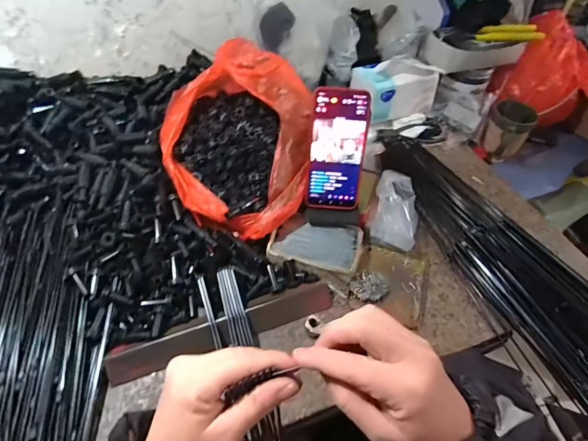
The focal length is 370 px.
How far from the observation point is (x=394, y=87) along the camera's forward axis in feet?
2.319

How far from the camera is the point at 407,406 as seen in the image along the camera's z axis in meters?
0.212

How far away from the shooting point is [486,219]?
0.602 m

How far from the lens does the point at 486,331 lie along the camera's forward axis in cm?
50.4

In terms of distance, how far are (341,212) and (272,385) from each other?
13.66 inches

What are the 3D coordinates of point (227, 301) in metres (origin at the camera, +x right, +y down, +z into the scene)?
(-0.087, 0.104, 0.475)

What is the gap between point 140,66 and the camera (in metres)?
0.717

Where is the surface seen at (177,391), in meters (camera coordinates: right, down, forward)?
(-0.071, 0.105, 0.224)

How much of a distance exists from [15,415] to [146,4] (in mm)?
642

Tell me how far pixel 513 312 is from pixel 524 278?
0.057m

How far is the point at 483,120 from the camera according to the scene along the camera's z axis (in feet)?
2.570

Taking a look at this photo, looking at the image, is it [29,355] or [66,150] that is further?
[66,150]

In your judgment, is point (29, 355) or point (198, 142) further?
point (198, 142)

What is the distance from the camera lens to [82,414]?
0.394m

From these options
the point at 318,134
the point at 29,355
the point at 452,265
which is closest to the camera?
the point at 29,355

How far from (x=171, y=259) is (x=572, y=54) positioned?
2.875ft

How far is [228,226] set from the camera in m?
0.517

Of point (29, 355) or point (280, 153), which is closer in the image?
point (29, 355)

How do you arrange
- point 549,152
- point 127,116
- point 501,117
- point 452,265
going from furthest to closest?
point 549,152, point 501,117, point 127,116, point 452,265

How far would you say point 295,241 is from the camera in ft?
1.786

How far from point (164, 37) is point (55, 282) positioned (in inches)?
19.16

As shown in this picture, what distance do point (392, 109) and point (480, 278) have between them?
1.202 ft

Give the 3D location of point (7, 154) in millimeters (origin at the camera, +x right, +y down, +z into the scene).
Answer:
(-466, -106, 601)
